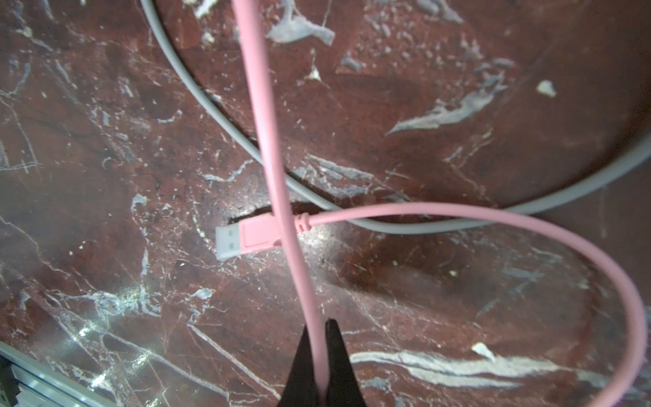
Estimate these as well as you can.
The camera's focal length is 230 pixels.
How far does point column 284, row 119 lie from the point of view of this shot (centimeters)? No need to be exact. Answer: 10 centimetres
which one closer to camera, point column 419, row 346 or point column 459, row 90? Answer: point column 459, row 90
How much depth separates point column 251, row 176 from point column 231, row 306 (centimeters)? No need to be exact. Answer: 3 centimetres
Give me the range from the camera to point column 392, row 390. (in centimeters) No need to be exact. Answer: 12 centimetres
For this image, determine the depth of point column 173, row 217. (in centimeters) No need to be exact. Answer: 13 centimetres
